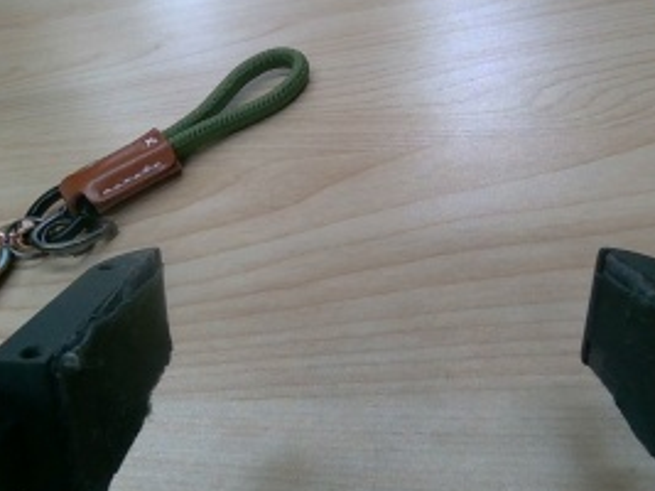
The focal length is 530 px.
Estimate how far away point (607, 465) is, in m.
0.10
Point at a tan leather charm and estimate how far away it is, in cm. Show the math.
Location: (141, 165)
Opposite edges: (68, 200), (173, 148)
Size in pixels = √((173 - 68)² + (200 - 148)²) = 117 px
Physical size ≈ 3.9 cm
Distance from the camera = focal length · physical size / size in pixels = 530 · 3.9 / 117 = 17.7 cm
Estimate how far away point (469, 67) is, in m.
0.20
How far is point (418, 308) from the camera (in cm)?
13.4
